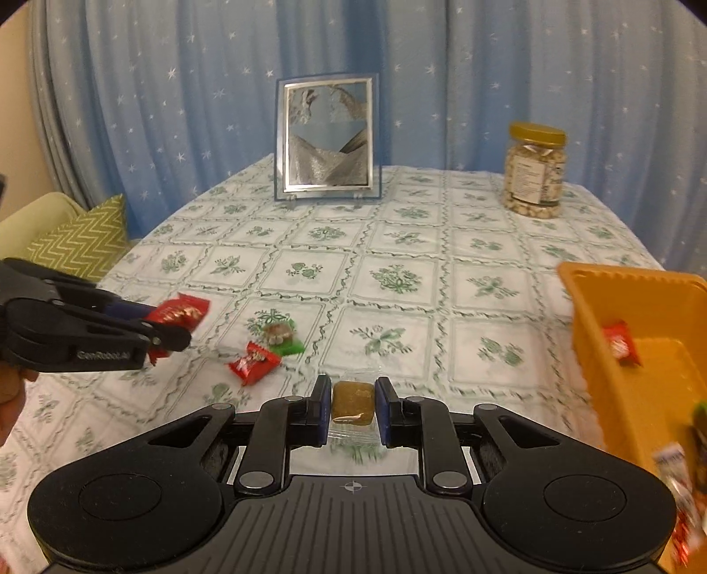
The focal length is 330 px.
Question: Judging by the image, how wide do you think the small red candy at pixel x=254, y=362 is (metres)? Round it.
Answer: About 0.03 m.

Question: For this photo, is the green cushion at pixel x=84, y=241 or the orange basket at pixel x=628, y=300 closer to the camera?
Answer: Pretty sure it's the orange basket.

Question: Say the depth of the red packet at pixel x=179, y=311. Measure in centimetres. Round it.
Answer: Estimated at 21 cm.

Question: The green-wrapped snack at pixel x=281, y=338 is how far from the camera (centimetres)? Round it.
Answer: Its depth is about 27 cm.

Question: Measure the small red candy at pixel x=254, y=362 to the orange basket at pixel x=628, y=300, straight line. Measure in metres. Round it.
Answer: Around 0.33 m.

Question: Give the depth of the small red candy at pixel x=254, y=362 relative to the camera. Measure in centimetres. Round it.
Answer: Close to 24 cm.

